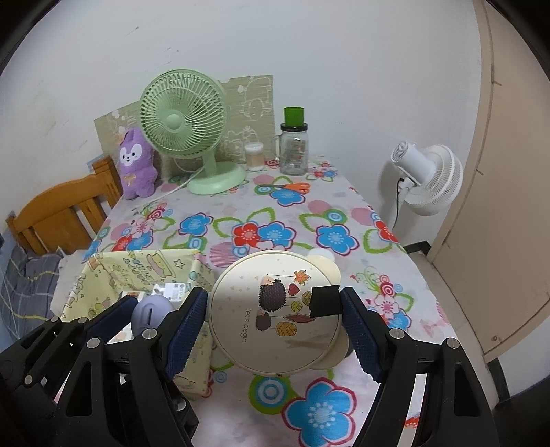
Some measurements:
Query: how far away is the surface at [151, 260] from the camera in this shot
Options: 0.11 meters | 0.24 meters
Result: 0.24 meters
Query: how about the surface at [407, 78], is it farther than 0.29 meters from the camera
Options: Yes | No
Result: Yes
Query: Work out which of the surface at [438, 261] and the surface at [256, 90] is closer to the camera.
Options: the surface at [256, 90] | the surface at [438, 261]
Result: the surface at [256, 90]
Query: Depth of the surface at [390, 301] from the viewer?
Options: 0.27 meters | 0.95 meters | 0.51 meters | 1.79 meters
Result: 0.27 meters
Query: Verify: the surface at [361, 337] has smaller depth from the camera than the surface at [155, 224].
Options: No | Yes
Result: Yes
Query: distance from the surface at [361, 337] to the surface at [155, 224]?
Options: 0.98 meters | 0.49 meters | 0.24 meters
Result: 0.49 meters
